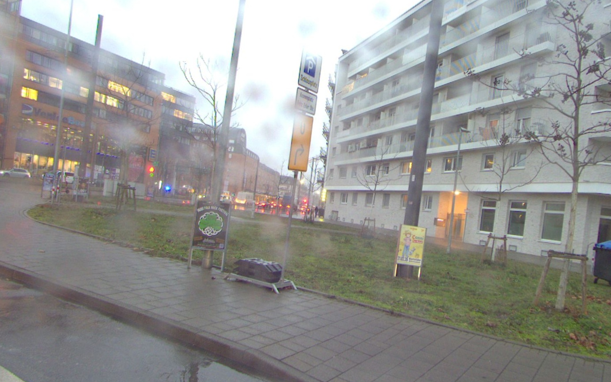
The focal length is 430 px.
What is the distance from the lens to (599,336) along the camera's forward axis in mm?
6172

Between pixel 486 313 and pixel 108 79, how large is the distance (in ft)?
51.0

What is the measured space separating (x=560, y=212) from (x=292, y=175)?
2363 centimetres

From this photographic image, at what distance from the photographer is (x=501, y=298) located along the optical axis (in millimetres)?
8474

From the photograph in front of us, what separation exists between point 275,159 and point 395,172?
36.6 m

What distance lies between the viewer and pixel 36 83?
276 ft

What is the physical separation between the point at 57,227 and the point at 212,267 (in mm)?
5525

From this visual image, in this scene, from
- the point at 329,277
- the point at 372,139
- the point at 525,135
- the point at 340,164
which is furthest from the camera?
the point at 340,164

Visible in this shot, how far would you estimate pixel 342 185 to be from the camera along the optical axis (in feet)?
178

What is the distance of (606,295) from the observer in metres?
10.3

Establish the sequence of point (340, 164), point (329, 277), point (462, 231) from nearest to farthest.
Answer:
point (329, 277), point (462, 231), point (340, 164)

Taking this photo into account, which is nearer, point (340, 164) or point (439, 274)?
point (439, 274)

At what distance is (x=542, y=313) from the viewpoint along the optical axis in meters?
7.11

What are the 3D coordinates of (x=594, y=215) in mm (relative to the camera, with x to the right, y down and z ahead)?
(16276, 1291, 23181)

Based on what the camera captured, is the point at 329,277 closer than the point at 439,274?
Yes

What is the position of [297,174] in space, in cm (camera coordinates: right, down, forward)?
(-12, -25, 716)

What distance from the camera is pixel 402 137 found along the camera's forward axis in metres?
42.3

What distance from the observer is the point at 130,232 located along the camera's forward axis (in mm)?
12408

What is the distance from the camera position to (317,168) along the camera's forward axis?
723 cm

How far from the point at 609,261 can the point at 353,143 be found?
40.5 metres

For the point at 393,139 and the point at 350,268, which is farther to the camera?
the point at 393,139

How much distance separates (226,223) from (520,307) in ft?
18.5

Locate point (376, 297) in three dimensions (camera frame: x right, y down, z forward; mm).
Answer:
(1254, 1796, 7496)
